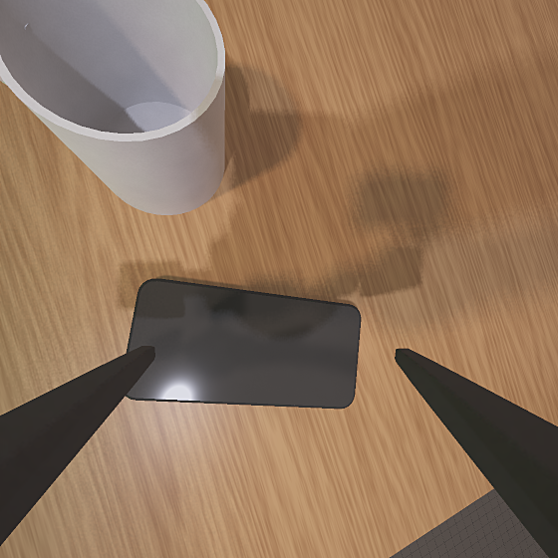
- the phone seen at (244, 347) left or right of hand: left
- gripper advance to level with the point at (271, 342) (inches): 1.9
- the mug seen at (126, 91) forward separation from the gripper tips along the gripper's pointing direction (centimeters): 6.7
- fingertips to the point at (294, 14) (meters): 0.261
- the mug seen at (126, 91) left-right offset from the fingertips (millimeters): left 91
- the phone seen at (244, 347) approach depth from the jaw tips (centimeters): 4.3
